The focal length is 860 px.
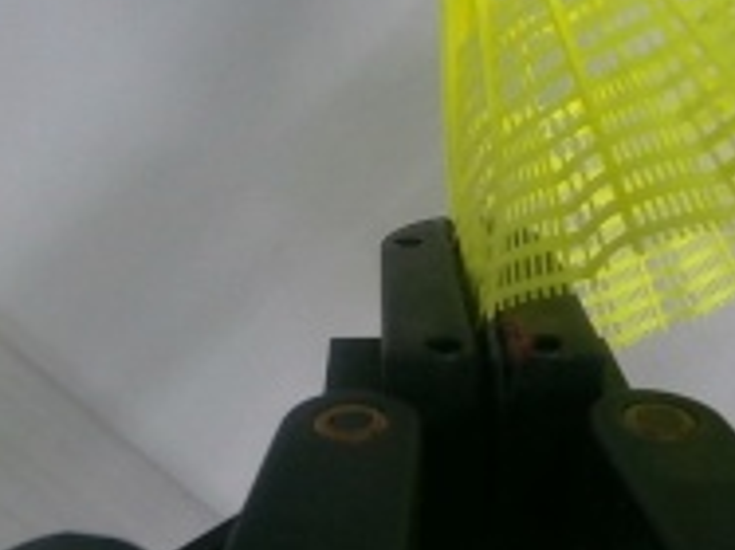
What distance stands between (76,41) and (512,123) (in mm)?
92

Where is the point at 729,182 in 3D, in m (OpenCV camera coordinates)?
(0.039, -0.010, 0.090)

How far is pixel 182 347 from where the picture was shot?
0.16 metres

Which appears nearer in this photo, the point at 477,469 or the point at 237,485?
the point at 477,469

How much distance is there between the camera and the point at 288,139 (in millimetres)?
161

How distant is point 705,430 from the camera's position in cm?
7.6

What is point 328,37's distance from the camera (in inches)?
6.31

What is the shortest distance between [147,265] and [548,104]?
0.297 ft

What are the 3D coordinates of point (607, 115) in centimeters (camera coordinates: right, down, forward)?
(2.6, -1.7, 9.4)

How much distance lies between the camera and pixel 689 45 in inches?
3.71

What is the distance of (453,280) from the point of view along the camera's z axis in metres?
0.10

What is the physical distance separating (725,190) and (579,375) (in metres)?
0.03

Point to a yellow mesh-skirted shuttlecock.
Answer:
(678, 111)

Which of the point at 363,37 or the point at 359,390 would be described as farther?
the point at 363,37

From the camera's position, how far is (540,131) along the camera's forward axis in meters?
0.10

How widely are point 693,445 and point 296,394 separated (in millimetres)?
102

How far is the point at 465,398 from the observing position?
0.278 feet
